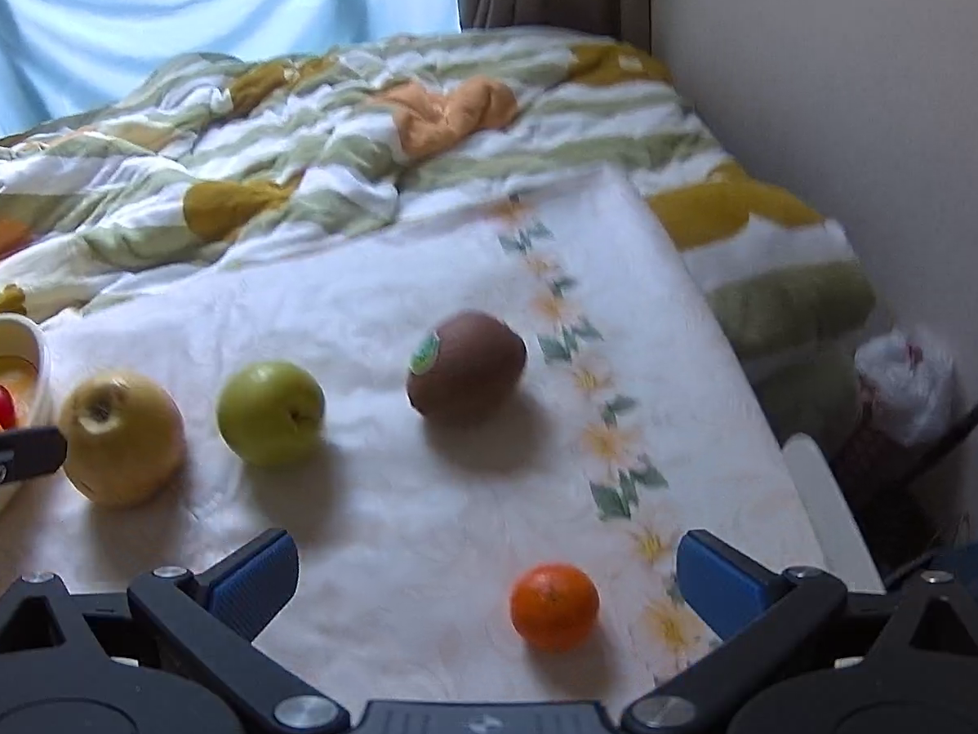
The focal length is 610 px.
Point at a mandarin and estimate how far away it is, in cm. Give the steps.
Pixel: (553, 607)
Endpoints: (509, 608), (600, 608)
Size in pixels = 600 - 509 = 91 px
Physical size: about 3.5 cm
Depth = focal length * physical size / size in pixels = 610 * 3.5 / 91 = 23.5 cm
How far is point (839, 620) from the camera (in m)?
0.076
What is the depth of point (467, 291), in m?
0.366
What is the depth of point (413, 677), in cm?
22.8
